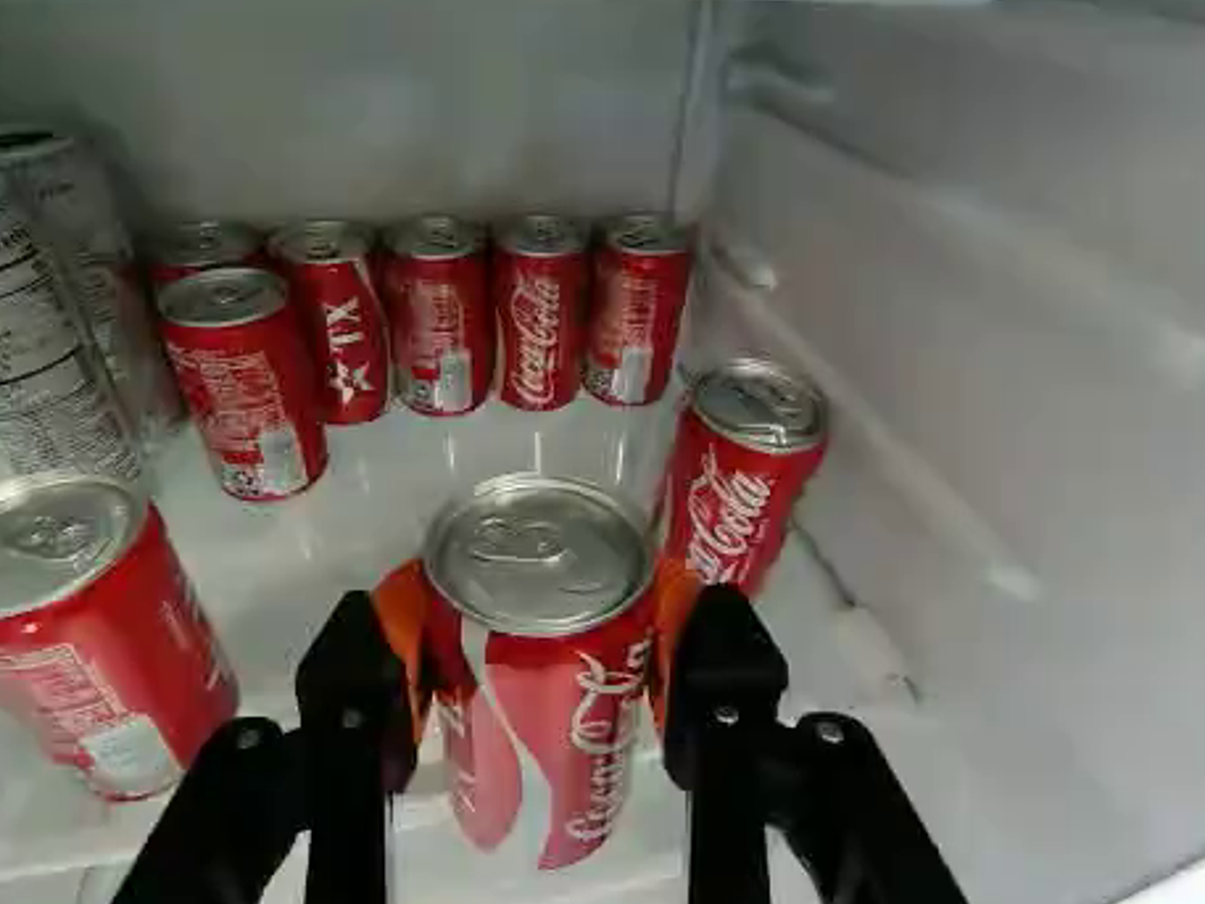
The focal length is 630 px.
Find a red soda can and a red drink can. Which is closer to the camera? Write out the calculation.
Red soda can: at (544, 272), depth ≈ 33.9 cm
Red drink can: at (755, 420), depth ≈ 22.3 cm
Compare the depths: 22.3 < 33.9
Closer: red drink can
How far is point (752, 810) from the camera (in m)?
0.107
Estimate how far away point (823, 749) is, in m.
0.118
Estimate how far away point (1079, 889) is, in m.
0.196
